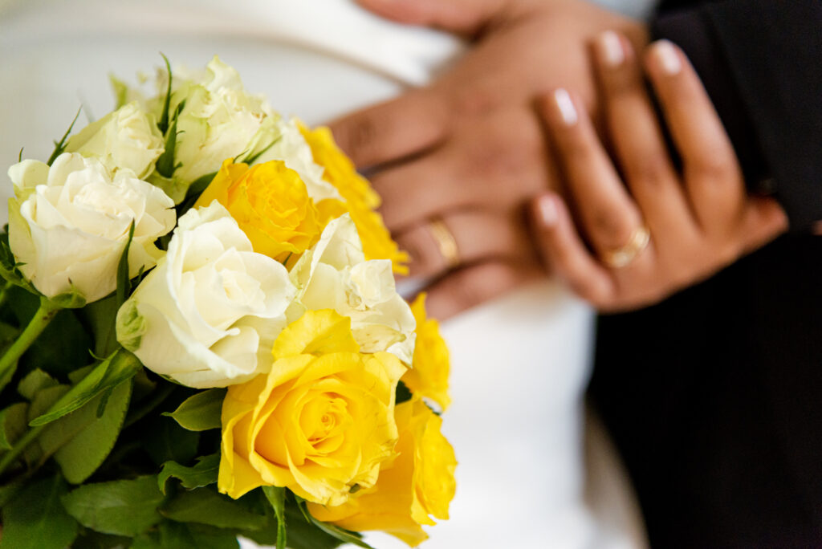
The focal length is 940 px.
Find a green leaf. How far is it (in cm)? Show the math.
Location: (95, 384)
Opposite edges: (31, 425), (136, 356)
Size in the image = √((136 - 31)² + (425 - 356)²) = 126 px
Physical size ≈ 3.9 cm
Depth = focal length · physical size / size in the image = 940 · 3.9 / 126 = 29.1 cm
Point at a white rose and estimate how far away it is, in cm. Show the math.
Location: (207, 306)
Opposite edges: (171, 378), (242, 232)
Size in the image = √((242 - 171)² + (378 - 232)²) = 162 px
Physical size ≈ 4.9 cm
Depth = focal length · physical size / size in the image = 940 · 4.9 / 162 = 28.4 cm
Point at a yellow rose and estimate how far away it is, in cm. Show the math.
Location: (311, 415)
Opposite edges: (236, 498), (376, 352)
Size in the image = √((376 - 236)² + (498 - 352)²) = 202 px
Physical size ≈ 6.2 cm
Depth = focal length · physical size / size in the image = 940 · 6.2 / 202 = 28.9 cm
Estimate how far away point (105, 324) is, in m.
0.313
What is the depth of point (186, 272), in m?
0.281
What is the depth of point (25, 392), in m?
0.317
